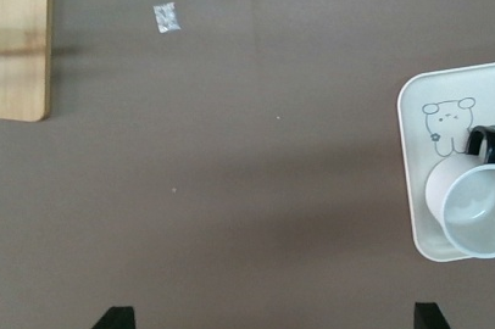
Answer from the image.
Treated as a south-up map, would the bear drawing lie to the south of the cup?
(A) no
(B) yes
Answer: B
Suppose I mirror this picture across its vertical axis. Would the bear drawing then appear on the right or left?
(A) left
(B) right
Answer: A
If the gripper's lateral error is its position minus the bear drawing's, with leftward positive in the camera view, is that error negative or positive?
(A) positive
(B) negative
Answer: A
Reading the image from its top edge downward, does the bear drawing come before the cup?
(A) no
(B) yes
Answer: B
